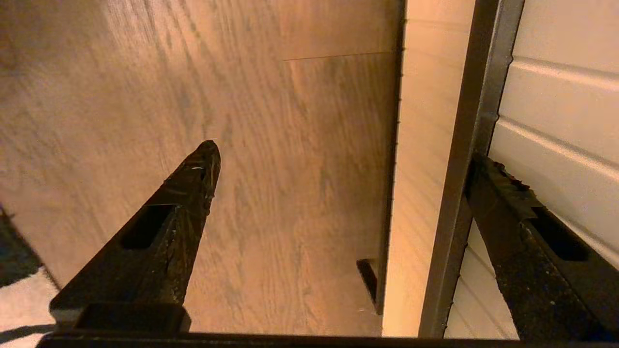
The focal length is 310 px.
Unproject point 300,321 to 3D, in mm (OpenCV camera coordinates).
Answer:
(-21, 270, 578)

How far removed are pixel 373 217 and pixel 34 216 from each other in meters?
0.46

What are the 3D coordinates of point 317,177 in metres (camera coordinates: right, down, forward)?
(0.009, 0.002, 0.438)

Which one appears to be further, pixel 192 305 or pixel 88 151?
pixel 192 305

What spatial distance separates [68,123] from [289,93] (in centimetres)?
25.2

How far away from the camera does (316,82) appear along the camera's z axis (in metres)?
0.37

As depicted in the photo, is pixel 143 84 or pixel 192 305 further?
pixel 192 305

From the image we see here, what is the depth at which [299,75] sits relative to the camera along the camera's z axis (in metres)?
0.36

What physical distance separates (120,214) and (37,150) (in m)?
0.12

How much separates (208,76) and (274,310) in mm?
408

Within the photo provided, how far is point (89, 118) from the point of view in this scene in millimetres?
347

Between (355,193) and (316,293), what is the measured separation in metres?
0.21

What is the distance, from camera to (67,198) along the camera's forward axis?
15.20 inches

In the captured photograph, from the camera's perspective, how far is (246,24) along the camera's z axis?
0.33 meters

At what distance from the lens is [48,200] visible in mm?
382

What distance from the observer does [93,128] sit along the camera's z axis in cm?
35.2

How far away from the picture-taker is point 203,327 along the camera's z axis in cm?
53.4

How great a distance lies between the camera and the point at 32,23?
297 millimetres

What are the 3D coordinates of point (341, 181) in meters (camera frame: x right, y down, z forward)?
(0.044, 0.008, 0.448)

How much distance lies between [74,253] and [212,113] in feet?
0.92
